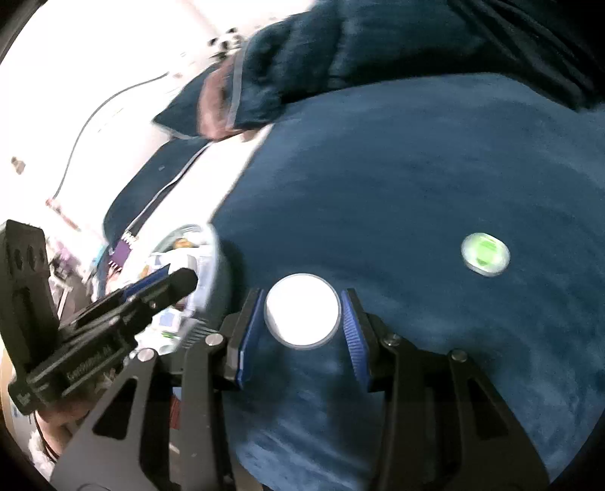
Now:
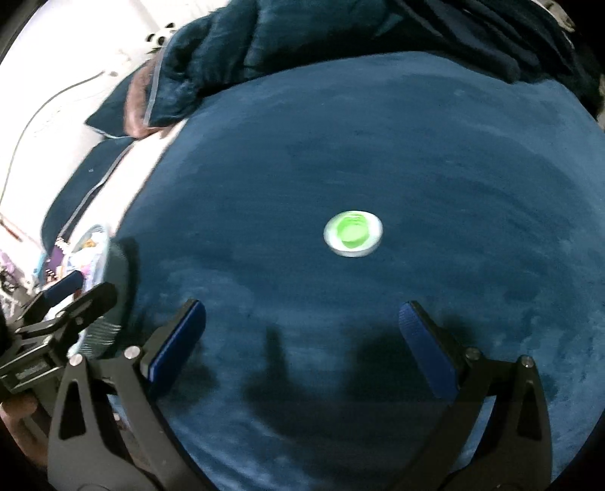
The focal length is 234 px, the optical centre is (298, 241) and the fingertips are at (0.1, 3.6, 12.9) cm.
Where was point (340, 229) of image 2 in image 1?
[476, 250]
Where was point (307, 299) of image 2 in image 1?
[448, 310]
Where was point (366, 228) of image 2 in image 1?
[495, 251]
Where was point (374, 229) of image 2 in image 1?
[504, 253]
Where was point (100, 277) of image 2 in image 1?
[209, 281]
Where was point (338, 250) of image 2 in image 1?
[476, 270]
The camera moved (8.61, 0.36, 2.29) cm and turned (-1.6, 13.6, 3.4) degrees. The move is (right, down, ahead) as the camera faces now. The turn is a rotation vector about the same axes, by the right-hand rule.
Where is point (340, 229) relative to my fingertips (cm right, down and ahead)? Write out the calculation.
Same point in image 1: (476, 250)
Lens distortion: too large to triangulate
Estimated depth ~ 18.1 cm
Right of the camera ~ 3.4 cm
Down from the camera ~ -0.9 cm
Offset = (right, down, depth) - fingertips = (3.4, -0.9, 18.1) - (0.1, 3.6, 12.9) = (3.3, -4.5, 5.2) cm
Between the fingers? no
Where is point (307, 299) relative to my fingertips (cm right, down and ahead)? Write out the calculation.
Same point in image 1: (448, 310)
Lens distortion: too large to triangulate
Estimated depth ~ 17.4 cm
Right of the camera = (x - centre x) * depth / focal length = (307 - 298) * 17.4 / 234 = 0.7 cm
Down from the camera = (y - centre y) * depth / focal length = (299 - 241) * 17.4 / 234 = 4.3 cm
Offset = (right, down, depth) - fingertips = (0.7, 4.3, 17.4) - (0.1, 3.6, 12.9) = (0.6, 0.7, 4.5) cm
Between the fingers? no
